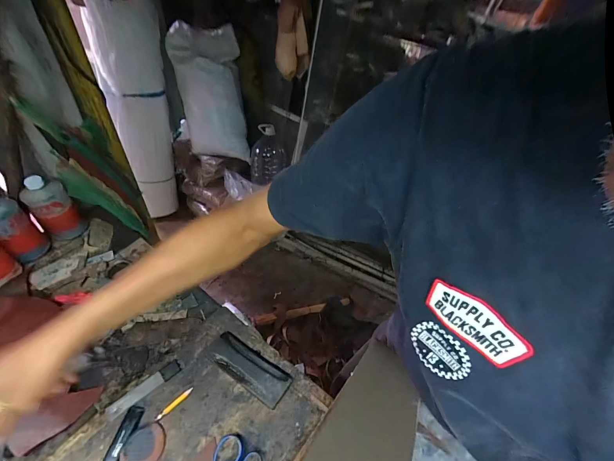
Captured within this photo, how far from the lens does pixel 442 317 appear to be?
0.858 ft

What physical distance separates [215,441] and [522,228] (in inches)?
18.96

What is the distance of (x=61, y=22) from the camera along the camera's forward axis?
2.015 feet

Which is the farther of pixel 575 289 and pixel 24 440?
pixel 24 440

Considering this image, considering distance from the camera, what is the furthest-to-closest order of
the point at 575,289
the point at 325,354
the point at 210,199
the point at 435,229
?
the point at 210,199 > the point at 325,354 > the point at 435,229 > the point at 575,289

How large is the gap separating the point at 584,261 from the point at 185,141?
74.21 inches

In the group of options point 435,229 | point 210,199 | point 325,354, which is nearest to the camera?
point 435,229

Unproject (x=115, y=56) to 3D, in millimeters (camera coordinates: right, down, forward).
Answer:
(-830, -754, 1276)

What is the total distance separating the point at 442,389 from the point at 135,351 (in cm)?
50.5

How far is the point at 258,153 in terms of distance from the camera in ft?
5.475

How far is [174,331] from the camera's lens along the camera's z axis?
0.559 m

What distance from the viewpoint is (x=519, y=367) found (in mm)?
231

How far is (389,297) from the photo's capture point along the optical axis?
5.337 feet

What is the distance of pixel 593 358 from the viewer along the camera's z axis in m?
0.189

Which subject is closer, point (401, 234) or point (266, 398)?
point (401, 234)

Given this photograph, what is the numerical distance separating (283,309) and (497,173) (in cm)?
149.3

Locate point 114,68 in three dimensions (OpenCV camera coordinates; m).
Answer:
(-0.867, -0.728, 1.324)

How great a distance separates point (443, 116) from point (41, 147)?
809 mm

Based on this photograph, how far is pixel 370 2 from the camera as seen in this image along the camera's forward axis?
106.4 centimetres

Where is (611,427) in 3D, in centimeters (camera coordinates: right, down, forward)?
(21.6, 13.9, 20.8)

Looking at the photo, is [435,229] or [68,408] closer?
[435,229]

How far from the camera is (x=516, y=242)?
0.194 metres

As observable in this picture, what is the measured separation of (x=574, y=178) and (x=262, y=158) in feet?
4.989
